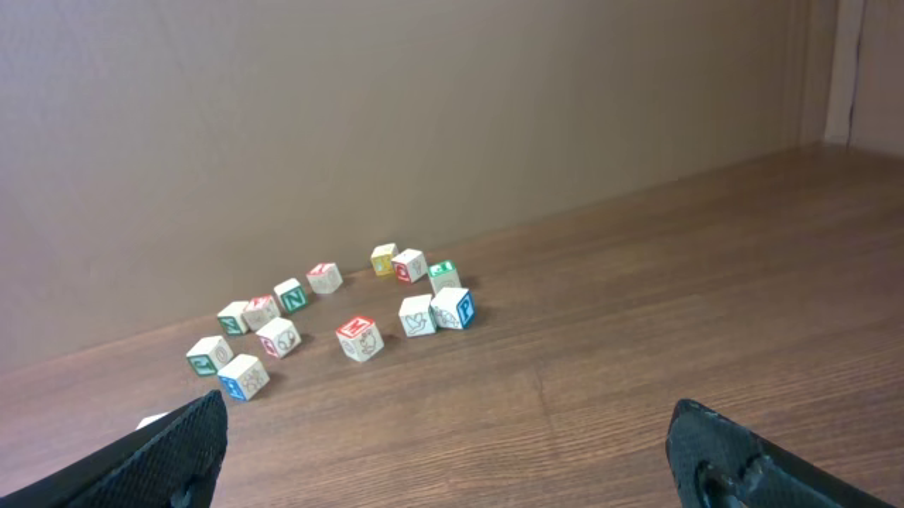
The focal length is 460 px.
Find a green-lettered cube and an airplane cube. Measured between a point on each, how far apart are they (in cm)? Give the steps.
Green-lettered cube: pixel (208, 357), depth ≈ 48.8 cm
Airplane cube: pixel (243, 376), depth ≈ 43.3 cm
Gap in the image plane ≈ 6.3 cm
Depth gap = 48.8 - 43.3 = 5.5 cm
Distance = sqrt(gap in the image plane^2 + depth gap^2) = sqrt(6.3^2 + 5.5^2) = 8.4 cm
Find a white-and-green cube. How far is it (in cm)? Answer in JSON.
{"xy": [444, 273], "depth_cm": 50.1}
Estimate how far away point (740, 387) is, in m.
0.301
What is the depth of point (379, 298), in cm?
55.3
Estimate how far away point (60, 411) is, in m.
0.520
